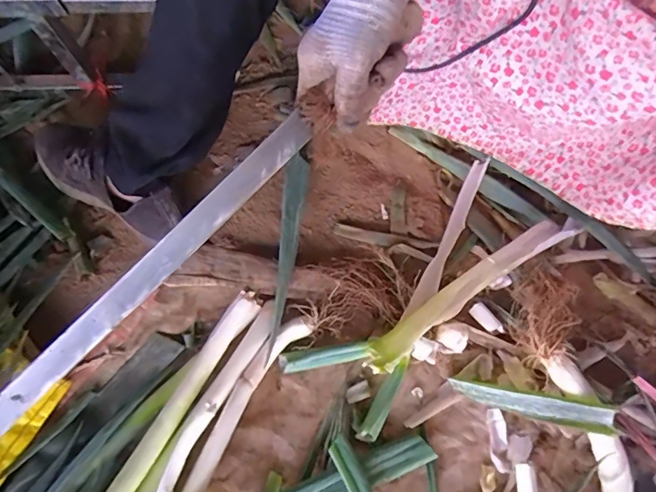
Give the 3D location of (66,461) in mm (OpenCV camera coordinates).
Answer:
(-292, 241, 510)

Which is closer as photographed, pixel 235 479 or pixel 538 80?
pixel 538 80

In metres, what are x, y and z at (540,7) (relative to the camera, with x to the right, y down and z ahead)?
(0.191, -0.215, 0.410)

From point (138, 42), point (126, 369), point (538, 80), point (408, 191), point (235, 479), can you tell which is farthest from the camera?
point (138, 42)

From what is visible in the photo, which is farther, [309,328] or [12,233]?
[12,233]

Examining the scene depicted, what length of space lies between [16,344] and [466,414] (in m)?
0.531

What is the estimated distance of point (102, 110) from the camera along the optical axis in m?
0.676

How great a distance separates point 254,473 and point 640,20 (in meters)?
0.547

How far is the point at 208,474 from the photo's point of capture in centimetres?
49.7

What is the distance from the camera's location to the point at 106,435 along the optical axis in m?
0.514

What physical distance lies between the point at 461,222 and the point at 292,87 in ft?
1.032

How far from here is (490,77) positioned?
481 mm

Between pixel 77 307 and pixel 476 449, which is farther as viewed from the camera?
pixel 77 307

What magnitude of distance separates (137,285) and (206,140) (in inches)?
9.30

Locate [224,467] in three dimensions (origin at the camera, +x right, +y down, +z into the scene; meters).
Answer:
(-0.117, 0.249, 0.513)

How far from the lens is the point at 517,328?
53.9 centimetres

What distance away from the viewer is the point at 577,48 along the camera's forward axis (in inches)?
15.48

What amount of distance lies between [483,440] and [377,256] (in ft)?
0.809

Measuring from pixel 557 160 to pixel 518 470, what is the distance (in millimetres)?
359

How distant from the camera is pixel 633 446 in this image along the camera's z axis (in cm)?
51.7

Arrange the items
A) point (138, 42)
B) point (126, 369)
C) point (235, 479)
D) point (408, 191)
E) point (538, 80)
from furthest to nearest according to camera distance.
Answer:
point (138, 42) → point (408, 191) → point (126, 369) → point (235, 479) → point (538, 80)

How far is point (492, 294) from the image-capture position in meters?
0.569

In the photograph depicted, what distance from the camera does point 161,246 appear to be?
13.37 inches
